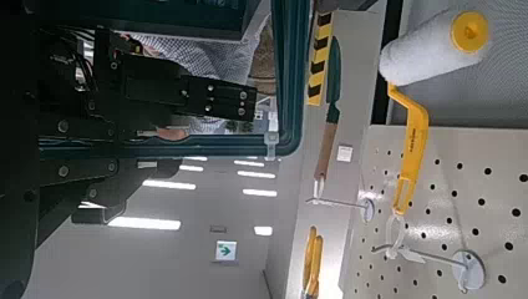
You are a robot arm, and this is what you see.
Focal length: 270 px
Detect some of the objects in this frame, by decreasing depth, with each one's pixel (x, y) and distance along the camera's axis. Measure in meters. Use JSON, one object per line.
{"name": "green exit sign", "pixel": [226, 251], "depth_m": 3.425}
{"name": "metal pegboard hook", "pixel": [366, 207], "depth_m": 0.422}
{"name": "metal pegboard hook", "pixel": [467, 268], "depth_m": 0.251}
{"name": "yellow handle tool", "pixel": [417, 116], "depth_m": 0.227}
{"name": "yellow paint roller", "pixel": [452, 40], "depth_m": 0.177}

